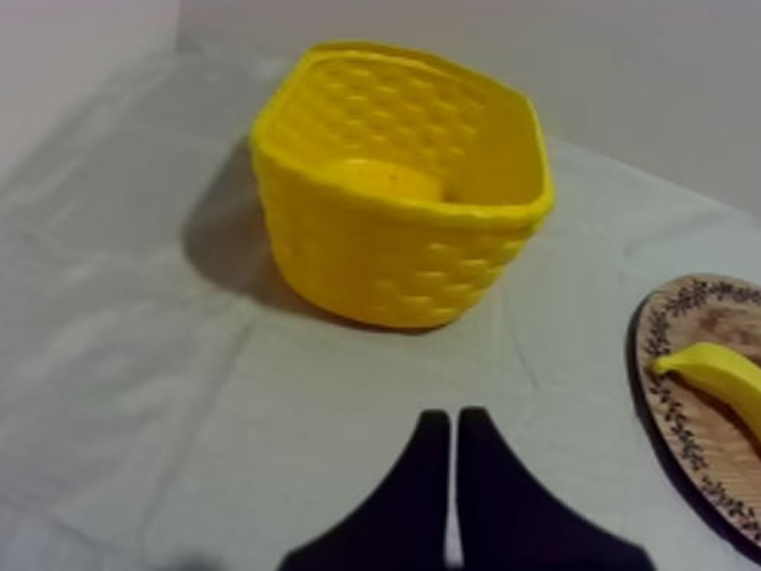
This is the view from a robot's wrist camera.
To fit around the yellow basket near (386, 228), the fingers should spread 7 in.
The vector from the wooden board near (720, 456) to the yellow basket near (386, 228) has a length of 11 in.
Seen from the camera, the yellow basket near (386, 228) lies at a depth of 12 in.
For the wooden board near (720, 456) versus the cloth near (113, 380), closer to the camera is the cloth.
